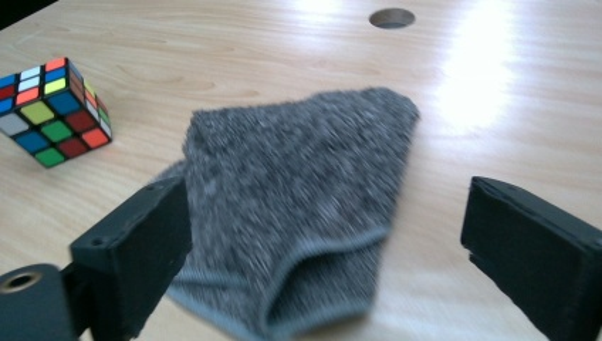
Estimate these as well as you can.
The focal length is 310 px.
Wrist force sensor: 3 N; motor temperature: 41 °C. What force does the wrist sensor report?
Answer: The wrist force sensor reports 3 N.
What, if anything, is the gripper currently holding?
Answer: Nothing; it is open.
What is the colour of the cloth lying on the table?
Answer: The cloth is dark grey.
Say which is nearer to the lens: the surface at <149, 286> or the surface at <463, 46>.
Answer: the surface at <149, 286>
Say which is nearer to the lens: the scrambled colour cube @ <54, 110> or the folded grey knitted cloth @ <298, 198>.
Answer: the folded grey knitted cloth
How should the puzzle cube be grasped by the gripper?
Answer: It should be gripped gently but firmly across two opposite faces, so that its layers do not twist.
